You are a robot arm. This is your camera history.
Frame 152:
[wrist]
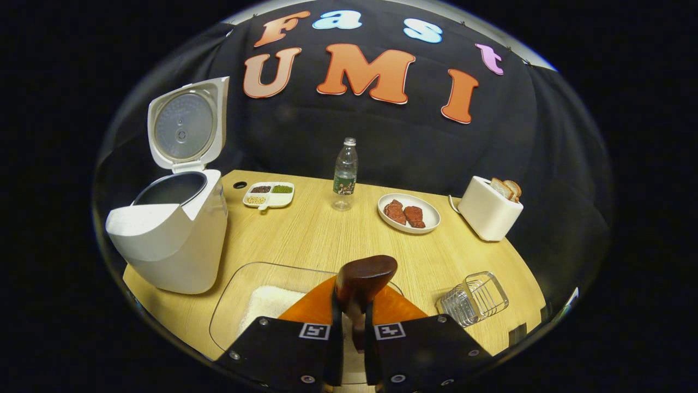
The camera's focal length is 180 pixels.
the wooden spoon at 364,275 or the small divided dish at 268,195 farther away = the small divided dish
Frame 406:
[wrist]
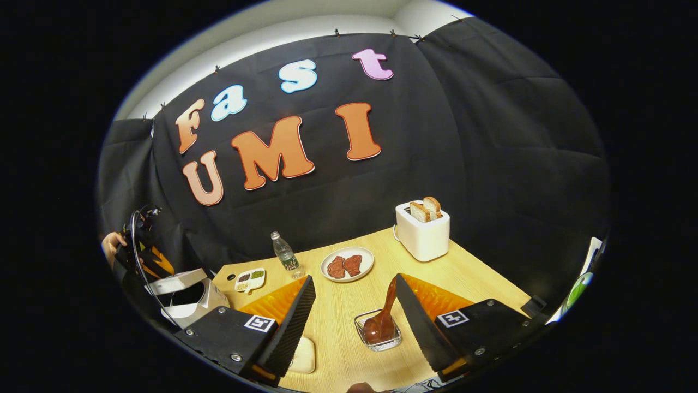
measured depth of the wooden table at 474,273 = 0.365 m
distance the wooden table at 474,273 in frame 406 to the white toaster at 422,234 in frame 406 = 0.218 m
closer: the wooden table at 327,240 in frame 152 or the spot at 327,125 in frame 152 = the wooden table at 327,240 in frame 152
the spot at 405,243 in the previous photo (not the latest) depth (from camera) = 0.415 m
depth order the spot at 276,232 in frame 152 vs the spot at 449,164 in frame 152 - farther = the spot at 449,164 in frame 152
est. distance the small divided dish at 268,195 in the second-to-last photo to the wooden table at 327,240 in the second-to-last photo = 0.285 m
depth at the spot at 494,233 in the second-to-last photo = 0.393 m
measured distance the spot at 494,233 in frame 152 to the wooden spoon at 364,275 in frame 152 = 0.541 m
